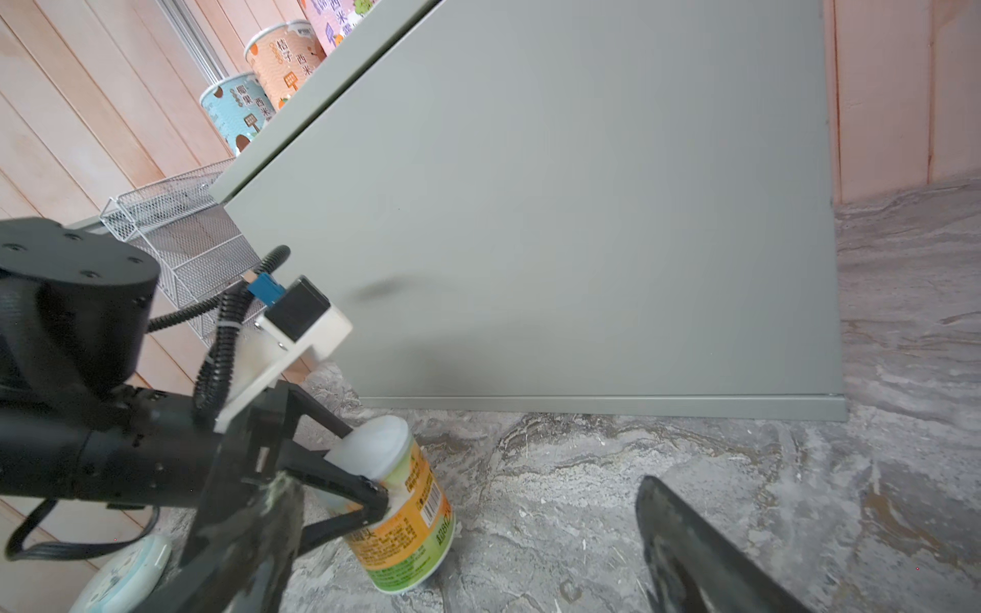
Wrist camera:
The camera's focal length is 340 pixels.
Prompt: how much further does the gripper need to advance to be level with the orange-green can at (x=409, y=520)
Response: Close to 8.5 centimeters.

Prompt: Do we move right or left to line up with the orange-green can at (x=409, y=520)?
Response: Hmm, left.

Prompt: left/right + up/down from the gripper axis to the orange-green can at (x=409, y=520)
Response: Move the gripper 3.7 centimeters to the left and 14.4 centimeters down.

